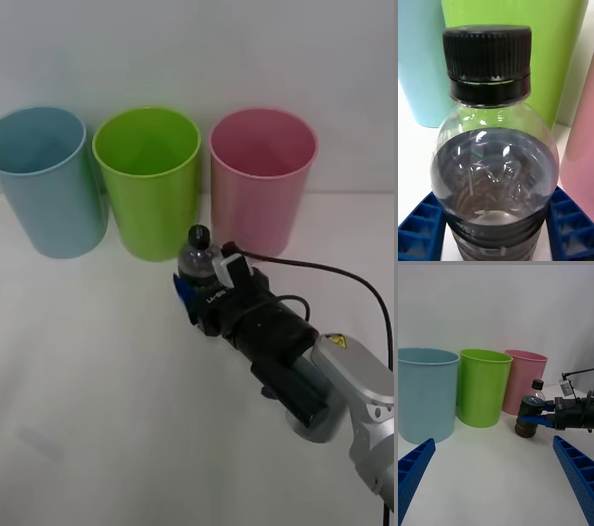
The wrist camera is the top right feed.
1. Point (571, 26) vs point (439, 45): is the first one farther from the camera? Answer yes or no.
No.
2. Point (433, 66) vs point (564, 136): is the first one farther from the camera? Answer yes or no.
No.
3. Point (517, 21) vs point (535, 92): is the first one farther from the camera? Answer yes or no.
No.
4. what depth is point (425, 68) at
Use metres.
0.253
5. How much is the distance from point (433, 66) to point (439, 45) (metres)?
0.034
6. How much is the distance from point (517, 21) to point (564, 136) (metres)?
0.227
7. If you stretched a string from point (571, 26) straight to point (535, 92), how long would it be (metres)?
0.065
